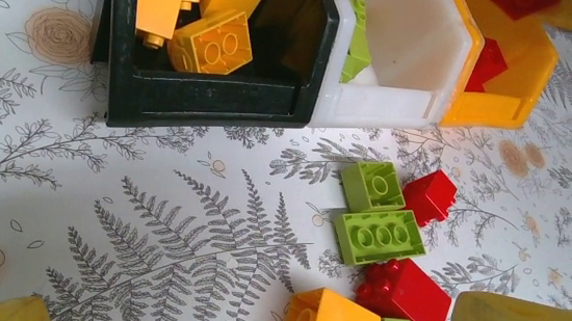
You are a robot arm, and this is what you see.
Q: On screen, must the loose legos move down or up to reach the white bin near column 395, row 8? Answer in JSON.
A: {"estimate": "up"}
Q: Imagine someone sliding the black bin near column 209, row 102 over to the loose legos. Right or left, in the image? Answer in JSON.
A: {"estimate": "right"}
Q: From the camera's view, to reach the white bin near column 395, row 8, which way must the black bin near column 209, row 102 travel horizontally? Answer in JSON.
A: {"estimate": "right"}
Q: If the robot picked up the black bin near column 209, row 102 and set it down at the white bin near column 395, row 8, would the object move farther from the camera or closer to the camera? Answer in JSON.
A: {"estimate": "farther"}
